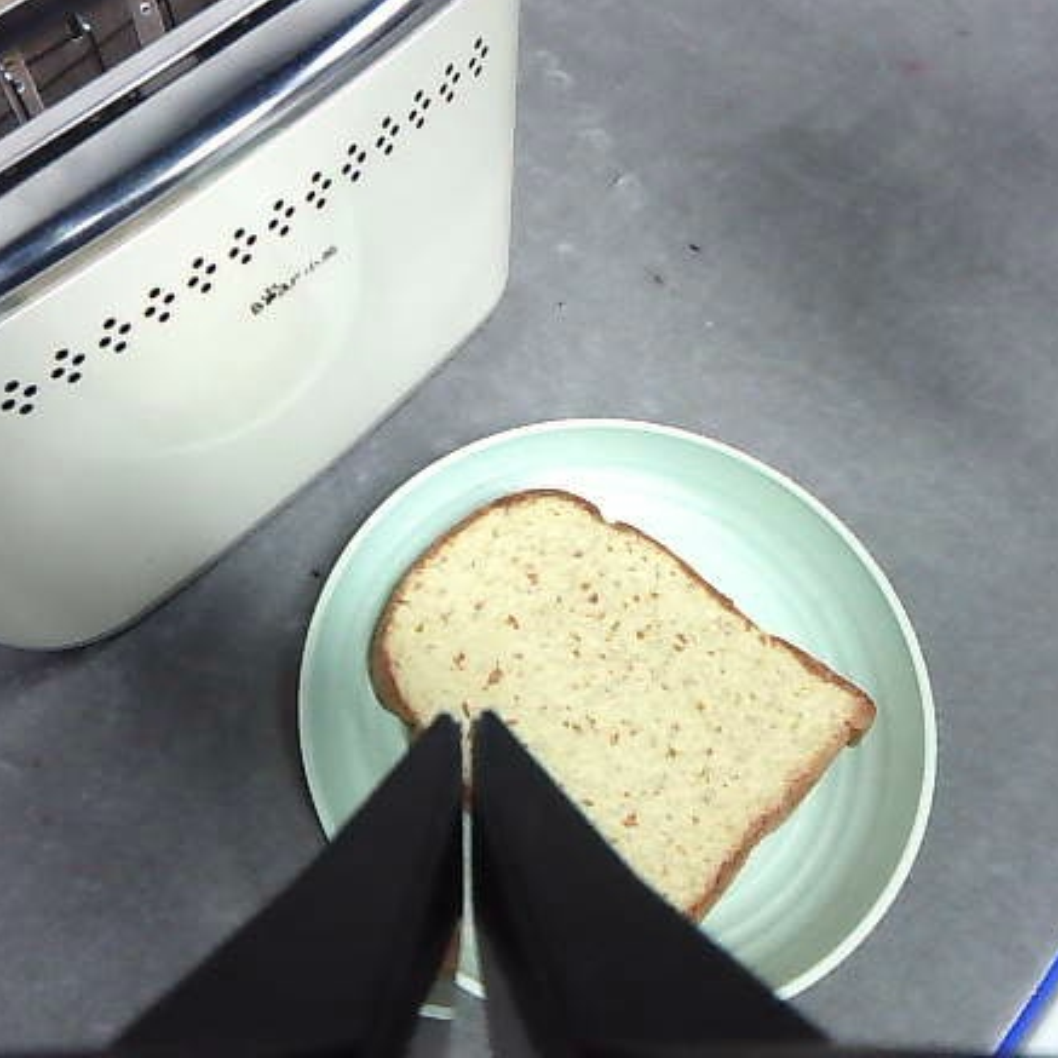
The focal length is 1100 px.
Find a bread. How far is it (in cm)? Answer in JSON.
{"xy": [679, 720], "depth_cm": 34.5}
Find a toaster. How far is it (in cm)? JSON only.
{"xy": [71, 289], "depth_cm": 25.0}
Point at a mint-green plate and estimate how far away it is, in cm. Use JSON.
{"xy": [819, 882], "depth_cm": 34.1}
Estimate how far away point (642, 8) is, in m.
0.561
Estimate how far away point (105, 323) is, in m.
0.265
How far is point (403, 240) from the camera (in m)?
0.347
